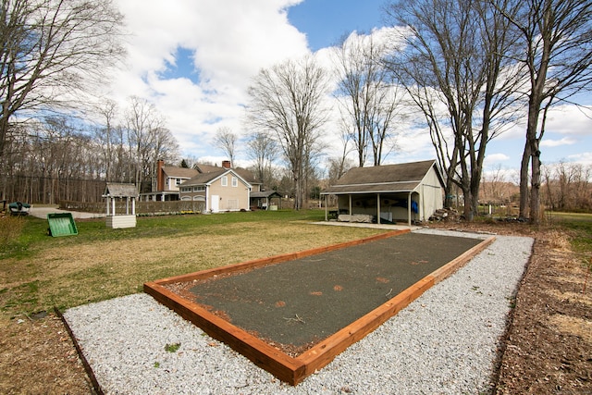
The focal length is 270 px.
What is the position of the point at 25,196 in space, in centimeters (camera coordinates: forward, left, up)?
(4522, 4550, 16)

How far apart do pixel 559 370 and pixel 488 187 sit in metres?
55.8

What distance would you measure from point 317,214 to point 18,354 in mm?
26561

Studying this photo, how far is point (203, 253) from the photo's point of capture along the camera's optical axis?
7.78 meters

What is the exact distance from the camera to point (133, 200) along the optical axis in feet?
53.5

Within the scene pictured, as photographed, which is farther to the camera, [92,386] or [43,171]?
[43,171]

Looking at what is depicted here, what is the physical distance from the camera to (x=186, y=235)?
11930mm

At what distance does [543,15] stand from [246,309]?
1834 cm

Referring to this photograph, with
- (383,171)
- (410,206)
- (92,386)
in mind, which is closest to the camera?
(92,386)

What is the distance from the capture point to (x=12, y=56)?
38.0 ft

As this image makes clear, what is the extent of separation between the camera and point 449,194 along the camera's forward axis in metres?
21.4

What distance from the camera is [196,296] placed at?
4.24 meters

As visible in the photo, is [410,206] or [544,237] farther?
[410,206]

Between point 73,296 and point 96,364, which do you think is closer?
point 96,364

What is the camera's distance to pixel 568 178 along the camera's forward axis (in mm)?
32438

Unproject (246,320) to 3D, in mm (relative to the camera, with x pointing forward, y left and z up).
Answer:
(3379, 622, -1546)

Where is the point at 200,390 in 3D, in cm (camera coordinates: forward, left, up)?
(215, 77, -155)

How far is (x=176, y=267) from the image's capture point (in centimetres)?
607

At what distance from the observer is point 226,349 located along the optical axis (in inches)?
109

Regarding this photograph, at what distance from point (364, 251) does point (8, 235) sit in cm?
1122

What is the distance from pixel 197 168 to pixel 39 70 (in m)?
33.1

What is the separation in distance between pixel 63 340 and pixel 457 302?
5.17 m

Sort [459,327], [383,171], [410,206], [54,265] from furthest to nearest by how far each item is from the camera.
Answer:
[383,171] → [410,206] → [54,265] → [459,327]
